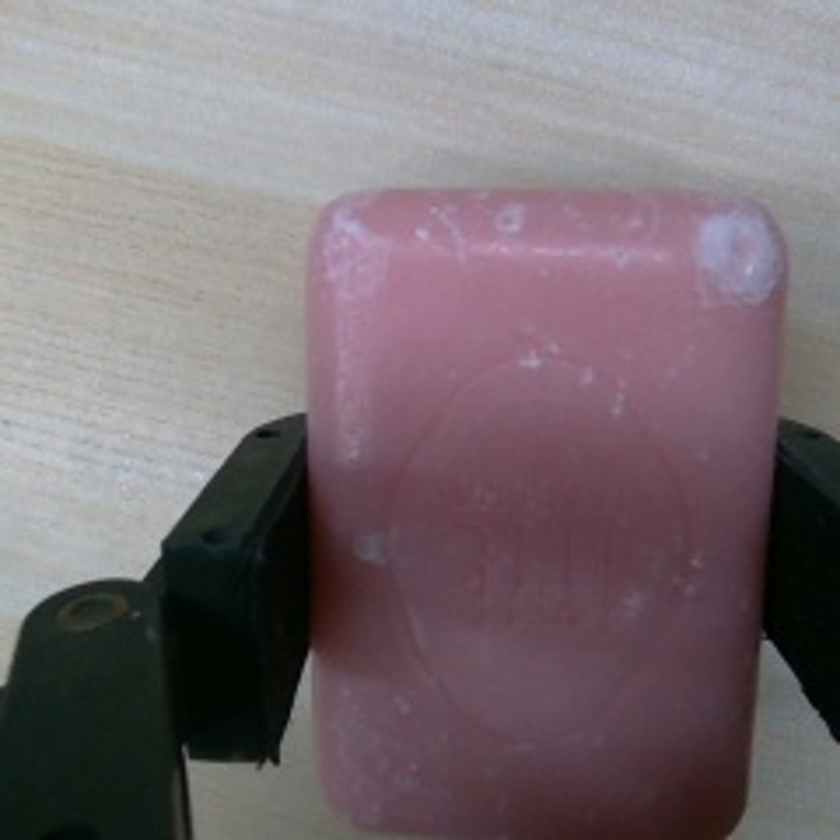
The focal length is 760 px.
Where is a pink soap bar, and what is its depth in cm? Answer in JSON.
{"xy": [544, 323], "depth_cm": 7.2}
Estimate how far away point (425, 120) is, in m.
0.117
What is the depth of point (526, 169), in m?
0.116
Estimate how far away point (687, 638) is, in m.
0.076
